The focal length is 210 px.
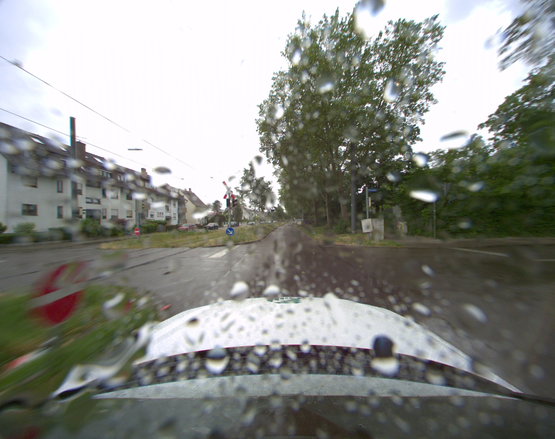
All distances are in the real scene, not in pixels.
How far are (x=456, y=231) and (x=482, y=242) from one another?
5.12 feet

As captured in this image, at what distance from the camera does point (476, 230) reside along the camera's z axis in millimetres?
13342

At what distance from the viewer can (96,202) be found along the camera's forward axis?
27.5 metres

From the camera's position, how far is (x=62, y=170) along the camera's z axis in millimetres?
23024

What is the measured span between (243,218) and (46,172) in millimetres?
22042

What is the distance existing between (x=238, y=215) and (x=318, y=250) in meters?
6.44

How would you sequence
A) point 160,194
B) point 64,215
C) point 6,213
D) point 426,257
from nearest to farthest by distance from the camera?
1. point 426,257
2. point 6,213
3. point 64,215
4. point 160,194

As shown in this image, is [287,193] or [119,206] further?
[287,193]

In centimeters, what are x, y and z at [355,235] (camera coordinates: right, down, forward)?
(614, 144, 1730)

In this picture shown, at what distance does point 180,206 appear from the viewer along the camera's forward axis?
166ft

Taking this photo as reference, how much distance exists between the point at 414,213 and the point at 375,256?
917cm

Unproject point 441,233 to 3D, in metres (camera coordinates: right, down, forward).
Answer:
(10.33, 0.94, 13.36)

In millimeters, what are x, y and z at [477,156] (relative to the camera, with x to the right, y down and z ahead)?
(15540, -4810, 16468)

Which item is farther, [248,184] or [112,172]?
[112,172]

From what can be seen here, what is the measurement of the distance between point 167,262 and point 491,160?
1915 cm

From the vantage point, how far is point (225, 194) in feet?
46.9

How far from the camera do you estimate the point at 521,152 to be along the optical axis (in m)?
11.9

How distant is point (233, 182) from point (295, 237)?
27.0ft

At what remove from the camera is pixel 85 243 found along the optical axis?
1839 cm

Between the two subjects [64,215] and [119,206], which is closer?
[64,215]

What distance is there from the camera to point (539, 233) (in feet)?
42.1

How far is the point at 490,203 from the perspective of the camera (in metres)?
13.1

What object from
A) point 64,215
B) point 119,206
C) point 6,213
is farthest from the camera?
point 119,206
